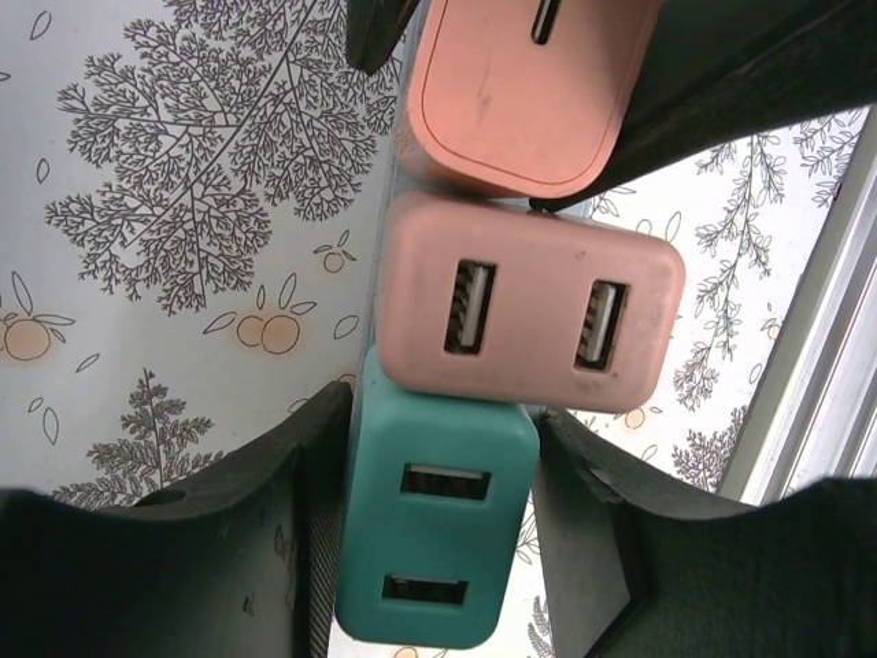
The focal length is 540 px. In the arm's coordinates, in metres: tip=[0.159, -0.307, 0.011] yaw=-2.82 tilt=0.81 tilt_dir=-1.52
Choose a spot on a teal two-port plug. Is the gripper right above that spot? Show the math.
Teal two-port plug: at (443, 466)
Where the gripper would land: (428, 389)
Offset right in the image ≈ -0.015 m, after correcting for the viewing angle (in raw pixels, the point is right of the landing spot)
Offset up in the image ≈ 0.003 m
Image right, in the arm's axes = (cos(yaw), sin(yaw)) = (cos(-2.82), sin(-2.82)) = (-0.949, -0.316)
Image up, in the arm's axes = (-sin(yaw), cos(yaw)) = (0.316, -0.949)
Move = offset right × image right + offset up × image up = -0.015 × (-0.949, -0.316) + 0.003 × (0.316, -0.949) = (0.015, 0.002) m
Goal = tip + move = (0.159, -0.307) + (0.015, 0.002) = (0.174, -0.305) m
Length of the move = √(0.015² + 0.002²) = 0.015 m
Lined up (within 0.02 m)? 0.015 < 0.02, so yes
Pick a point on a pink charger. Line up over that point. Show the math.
Pink charger: at (510, 305)
Where the gripper would land: (428, 389)
Offset right in the image ≈ -0.008 m, after correcting for the viewing angle (in raw pixels, the point is right of the landing spot)
Offset up in the image ≈ 0.029 m
Image right, in the arm's axes = (cos(yaw), sin(yaw)) = (cos(-2.82), sin(-2.82)) = (-0.949, -0.316)
Image up, in the arm's axes = (-sin(yaw), cos(yaw)) = (0.316, -0.949)
Move = offset right × image right + offset up × image up = -0.008 × (-0.949, -0.316) + 0.029 × (0.316, -0.949) = (0.017, -0.025) m
Goal = tip + move = (0.159, -0.307) + (0.017, -0.025) = (0.176, -0.332) m
Length of the move = √(0.017² + (-0.025)²) = 0.030 m
Already lined up (within 0.02 m)? 0.030 ≥ 0.02, so no
